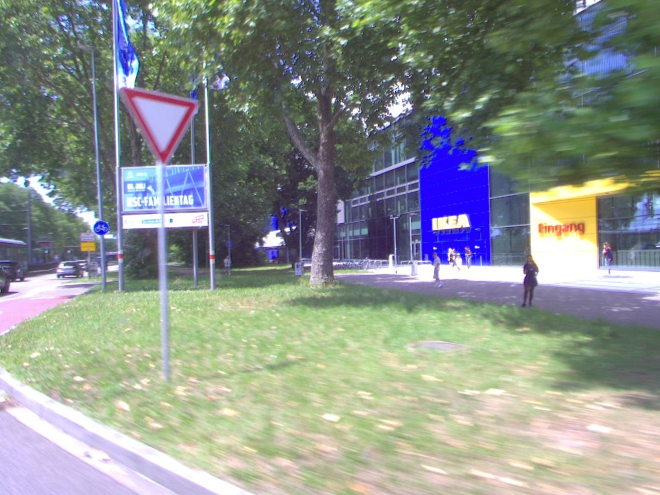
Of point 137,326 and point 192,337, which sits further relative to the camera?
point 137,326

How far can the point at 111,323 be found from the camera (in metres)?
9.23

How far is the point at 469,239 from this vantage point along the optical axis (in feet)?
132

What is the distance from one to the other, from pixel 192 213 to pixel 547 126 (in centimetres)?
1547

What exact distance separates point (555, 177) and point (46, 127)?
1137 inches

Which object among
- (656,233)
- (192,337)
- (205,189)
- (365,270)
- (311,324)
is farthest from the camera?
(656,233)

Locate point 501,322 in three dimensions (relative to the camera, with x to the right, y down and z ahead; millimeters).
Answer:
(3314, 1399, 9226)

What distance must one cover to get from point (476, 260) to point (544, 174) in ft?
121

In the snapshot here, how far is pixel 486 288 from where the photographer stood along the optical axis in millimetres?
21608

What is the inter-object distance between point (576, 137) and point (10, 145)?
2762 centimetres

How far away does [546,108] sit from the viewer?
3.83 metres

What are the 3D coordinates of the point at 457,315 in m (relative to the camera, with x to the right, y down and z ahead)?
(2.62, 1.34, 9.87)

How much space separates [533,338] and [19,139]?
26.8m

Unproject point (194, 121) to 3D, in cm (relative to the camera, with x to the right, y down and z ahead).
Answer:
(-152, -137, 571)

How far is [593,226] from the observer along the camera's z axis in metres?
29.2

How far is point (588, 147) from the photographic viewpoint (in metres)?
3.47

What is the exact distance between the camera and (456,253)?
36.3 m

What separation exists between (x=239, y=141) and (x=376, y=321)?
16.4m

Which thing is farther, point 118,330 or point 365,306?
point 365,306

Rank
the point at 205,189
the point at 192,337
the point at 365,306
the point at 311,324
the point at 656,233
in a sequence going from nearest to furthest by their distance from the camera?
1. the point at 192,337
2. the point at 311,324
3. the point at 365,306
4. the point at 205,189
5. the point at 656,233

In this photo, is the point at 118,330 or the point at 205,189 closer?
the point at 118,330

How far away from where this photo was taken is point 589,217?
96.5 ft

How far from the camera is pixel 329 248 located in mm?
18388
